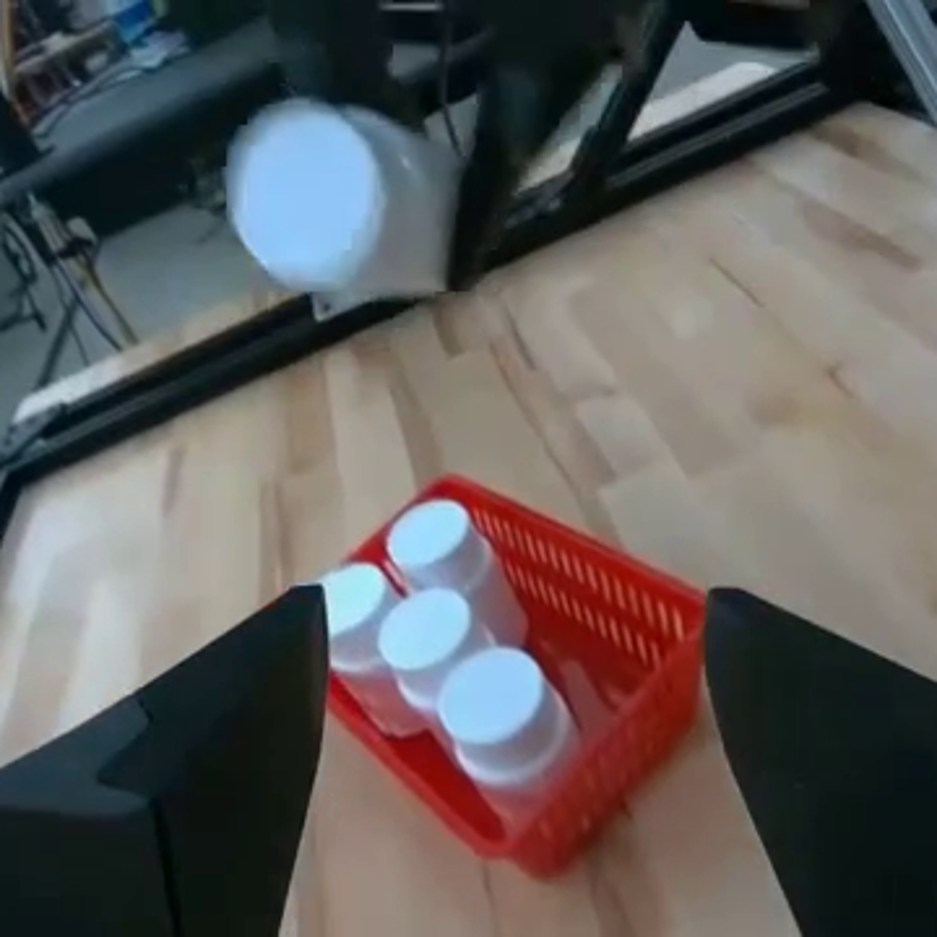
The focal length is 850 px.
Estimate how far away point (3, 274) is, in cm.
365.6
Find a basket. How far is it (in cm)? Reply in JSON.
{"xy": [628, 625], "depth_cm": 32.8}
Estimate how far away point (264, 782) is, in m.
0.078
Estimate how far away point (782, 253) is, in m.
0.518
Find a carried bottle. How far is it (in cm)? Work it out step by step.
Location: (344, 193)
Edge pixels: (227, 200), (455, 217)
Size in the image = sqrt((455 - 227)^2 + (217 - 200)^2) = 229 px
True size ≈ 5.0 cm
Distance = focal length * true size / size in the image = 850 * 5.0 / 229 = 18.6 cm
